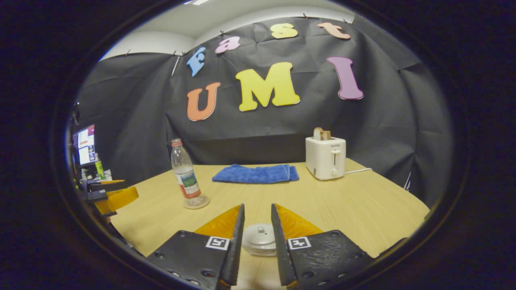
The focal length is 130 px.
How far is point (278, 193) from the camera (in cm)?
40.5
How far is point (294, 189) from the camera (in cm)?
41.3
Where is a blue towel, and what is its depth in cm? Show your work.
Position in the image: (256, 174)
Endpoints: (216, 174), (297, 174)
Span in pixels = 297 - 216 = 81 px
True span: about 34.8 cm
Depth = focal length * true span / span in pixels = 130 * 34.8 / 81 = 55.9 cm
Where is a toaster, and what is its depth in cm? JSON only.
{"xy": [324, 156], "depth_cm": 41.5}
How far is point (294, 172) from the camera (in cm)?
53.8
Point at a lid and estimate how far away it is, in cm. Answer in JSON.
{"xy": [259, 237], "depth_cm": 15.3}
